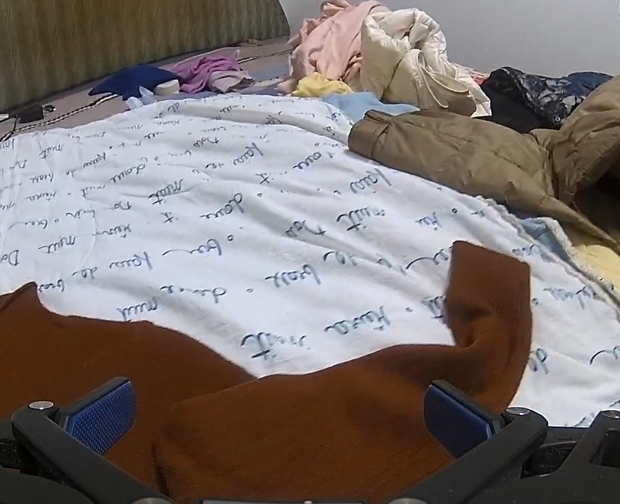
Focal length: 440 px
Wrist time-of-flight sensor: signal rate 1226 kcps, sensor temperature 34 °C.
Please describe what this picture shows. The picture shows a brown knitted garment lying on a white sheet printed with handwriting-style text, with assorted clothing piled behind it and two gripper jaws in the foreground.
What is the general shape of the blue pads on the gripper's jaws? The blue pads are roughly four-sided, with a flat, elongated form.
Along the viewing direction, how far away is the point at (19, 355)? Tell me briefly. Depth: 0.246 m.
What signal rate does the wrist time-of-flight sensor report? 1226 kcps
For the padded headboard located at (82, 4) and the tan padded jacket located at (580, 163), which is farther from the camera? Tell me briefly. The padded headboard is the more distant one.
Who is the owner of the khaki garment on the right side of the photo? The owner of the khaki garment cannot be determined from the photo.
